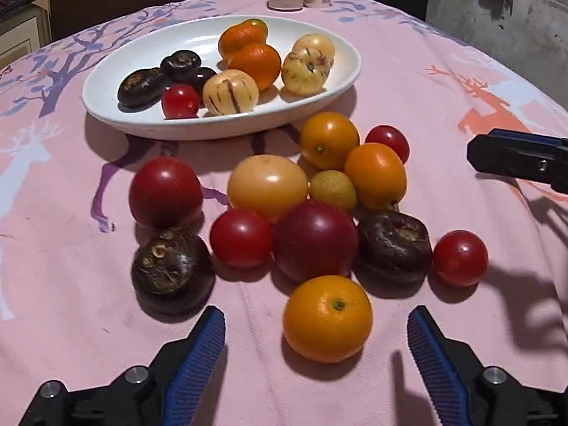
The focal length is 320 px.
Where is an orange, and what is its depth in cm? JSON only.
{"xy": [326, 319], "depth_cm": 10.9}
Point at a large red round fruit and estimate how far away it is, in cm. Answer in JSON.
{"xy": [315, 236], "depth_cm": 13.2}
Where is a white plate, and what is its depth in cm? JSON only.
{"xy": [274, 109], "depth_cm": 18.4}
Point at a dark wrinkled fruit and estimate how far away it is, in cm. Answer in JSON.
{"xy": [173, 277], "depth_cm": 12.6}
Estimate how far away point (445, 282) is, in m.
0.158
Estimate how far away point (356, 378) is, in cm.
12.5
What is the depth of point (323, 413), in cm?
11.4
